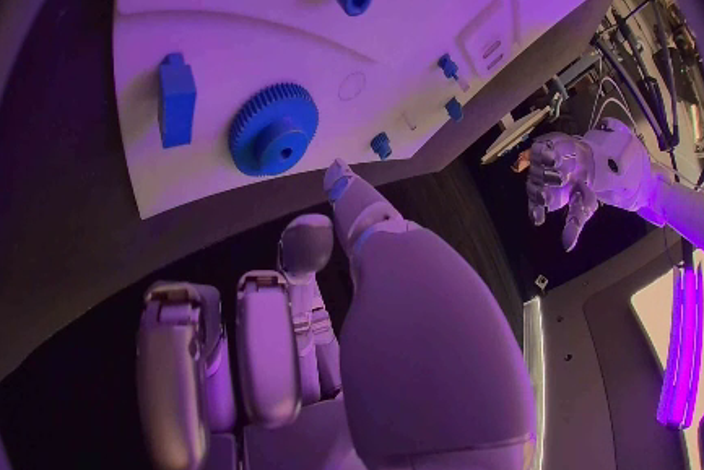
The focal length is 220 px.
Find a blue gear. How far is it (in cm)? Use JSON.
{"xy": [272, 130], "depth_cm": 10.9}
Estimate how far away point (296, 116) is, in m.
0.117
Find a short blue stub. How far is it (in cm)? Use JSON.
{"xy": [178, 130], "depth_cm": 5.9}
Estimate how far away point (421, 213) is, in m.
1.079
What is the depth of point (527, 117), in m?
1.069
